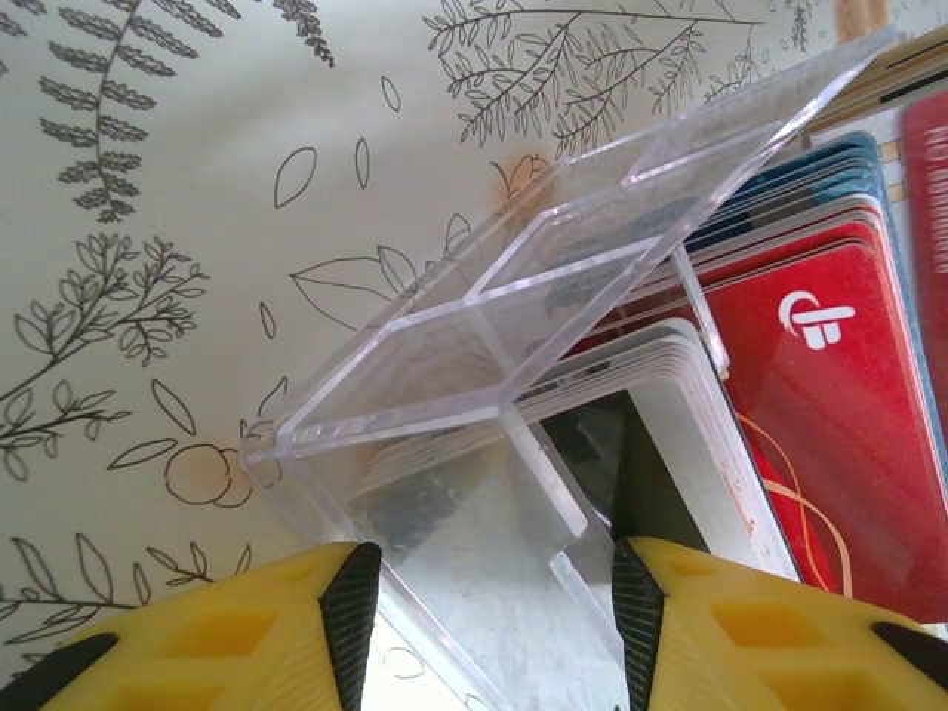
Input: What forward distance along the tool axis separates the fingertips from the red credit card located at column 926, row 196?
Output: Around 0.024 m forward.
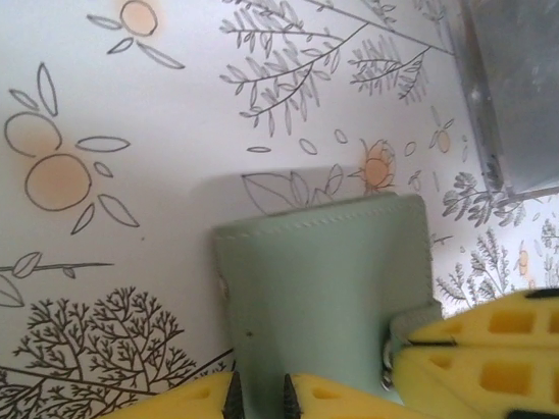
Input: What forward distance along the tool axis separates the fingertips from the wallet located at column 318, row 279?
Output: Around 0.019 m forward.
